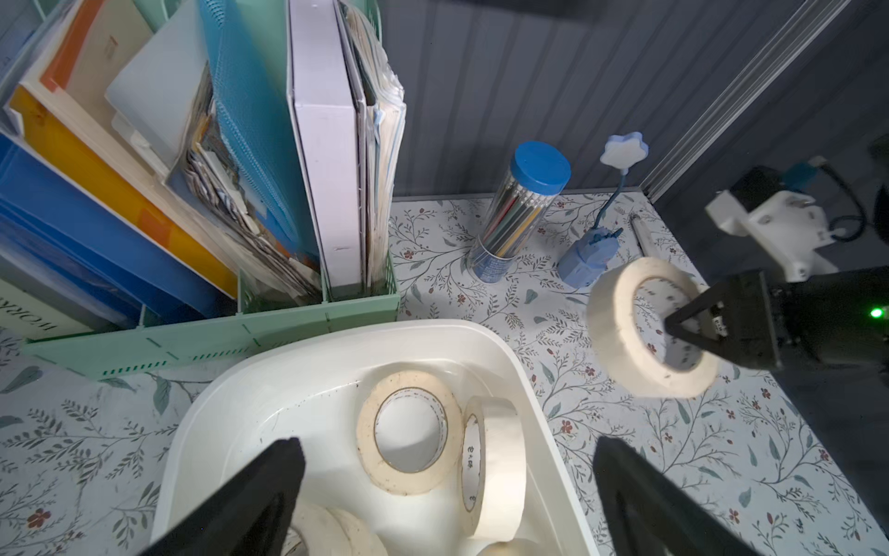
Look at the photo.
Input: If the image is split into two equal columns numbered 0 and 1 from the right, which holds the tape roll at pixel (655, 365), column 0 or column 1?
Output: Column 0.
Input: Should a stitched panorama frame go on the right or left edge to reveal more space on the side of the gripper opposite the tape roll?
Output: Left.
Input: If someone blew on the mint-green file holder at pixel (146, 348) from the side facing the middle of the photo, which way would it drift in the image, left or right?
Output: Left.
